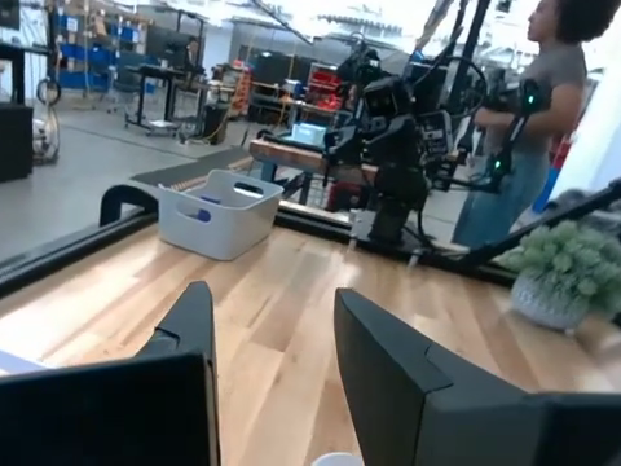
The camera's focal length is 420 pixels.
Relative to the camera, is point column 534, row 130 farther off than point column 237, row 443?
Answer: yes
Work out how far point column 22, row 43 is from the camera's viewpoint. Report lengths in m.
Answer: 3.36 meters
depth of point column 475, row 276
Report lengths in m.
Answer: 0.73 meters
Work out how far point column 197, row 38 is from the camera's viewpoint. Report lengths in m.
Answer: 4.48 meters
